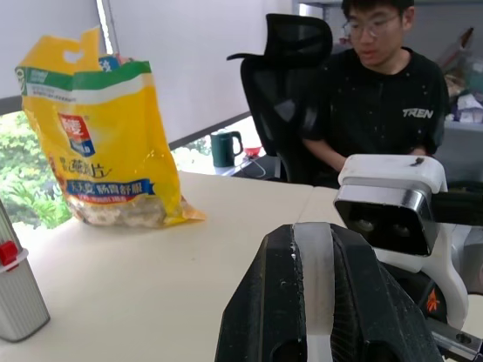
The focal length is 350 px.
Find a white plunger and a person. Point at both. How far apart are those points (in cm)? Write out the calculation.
White plunger: pixel (310, 287), depth ≈ 8.2 cm
Person: pixel (378, 79), depth ≈ 93.7 cm
Offset across the image ≈ 47.3 cm
Depth offset = 93.7 - 8.2 = 85.5 cm
Straight-line distance = sqrt(offset across the image^2 + depth offset^2) = sqrt(47.3^2 + 85.5^2) = 97.7 cm
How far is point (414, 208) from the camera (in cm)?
14.0
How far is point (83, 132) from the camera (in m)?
0.458
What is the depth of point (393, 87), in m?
0.935
